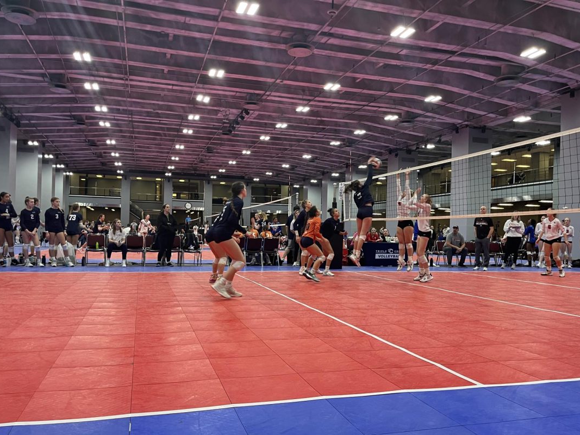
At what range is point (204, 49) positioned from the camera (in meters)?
14.7

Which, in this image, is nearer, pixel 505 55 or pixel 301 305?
pixel 301 305

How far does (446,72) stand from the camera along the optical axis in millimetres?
16661

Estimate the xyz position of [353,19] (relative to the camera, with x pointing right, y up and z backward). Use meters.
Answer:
(1.79, 5.55, -12.65)

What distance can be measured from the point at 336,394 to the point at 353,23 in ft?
38.8

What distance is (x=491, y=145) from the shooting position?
23.4m

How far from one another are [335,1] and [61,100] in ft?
47.2

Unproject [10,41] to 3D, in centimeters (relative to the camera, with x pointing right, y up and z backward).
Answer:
(-892, 560, -1448)

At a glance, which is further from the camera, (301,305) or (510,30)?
(510,30)

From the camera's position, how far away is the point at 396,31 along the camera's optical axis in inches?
497

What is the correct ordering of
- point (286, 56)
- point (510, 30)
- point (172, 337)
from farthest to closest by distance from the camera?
point (286, 56)
point (510, 30)
point (172, 337)

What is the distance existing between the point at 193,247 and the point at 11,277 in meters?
11.3

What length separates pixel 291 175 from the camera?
41.7m

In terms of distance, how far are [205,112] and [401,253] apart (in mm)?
13439

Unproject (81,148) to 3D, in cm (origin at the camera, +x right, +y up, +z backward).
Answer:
(-1452, 482, -3154)

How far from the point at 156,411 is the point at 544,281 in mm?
11028

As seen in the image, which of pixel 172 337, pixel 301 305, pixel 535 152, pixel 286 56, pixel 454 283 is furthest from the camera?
pixel 535 152

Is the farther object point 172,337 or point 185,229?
point 185,229

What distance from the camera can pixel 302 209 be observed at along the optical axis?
43.0 ft

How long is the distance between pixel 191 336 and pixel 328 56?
1316 centimetres

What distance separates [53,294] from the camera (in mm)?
7199

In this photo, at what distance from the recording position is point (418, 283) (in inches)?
396

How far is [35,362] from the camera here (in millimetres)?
3621
